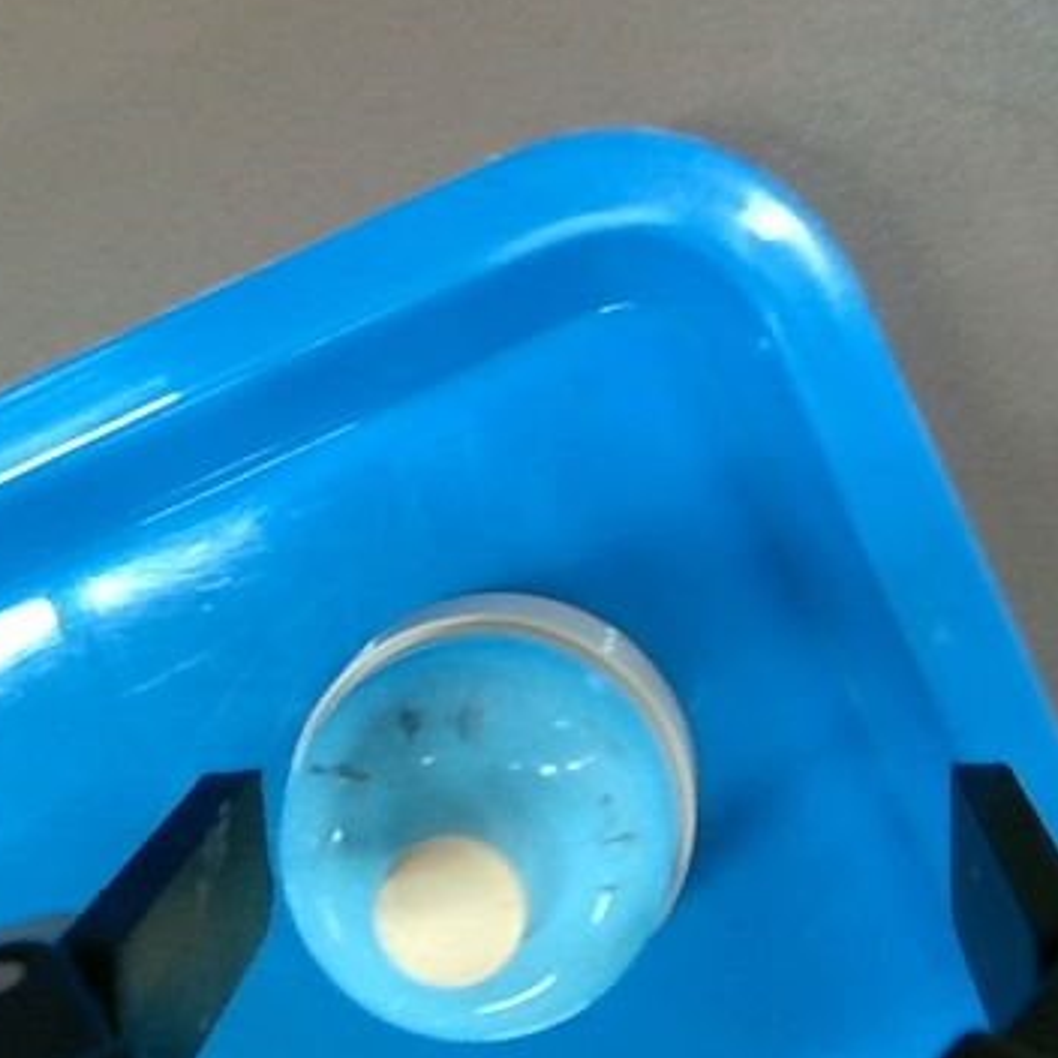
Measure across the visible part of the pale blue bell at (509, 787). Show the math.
Actual size ≈ 6.3 cm
Edges: (348, 993), (627, 638)
Size in the image = √((627 - 348)² + (993 - 638)²) = 452 px
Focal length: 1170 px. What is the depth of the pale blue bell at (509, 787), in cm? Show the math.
Depth = focal length × actual size / size in the image = 1170 × 6.3 / 452 = 16.3 cm
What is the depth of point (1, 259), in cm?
19.4
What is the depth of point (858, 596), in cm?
17.7
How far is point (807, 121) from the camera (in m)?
0.191
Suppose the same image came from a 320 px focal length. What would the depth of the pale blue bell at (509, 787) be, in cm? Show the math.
Depth = focal length × actual size / size in the image = 320 × 6.3 / 452 = 4.5 cm
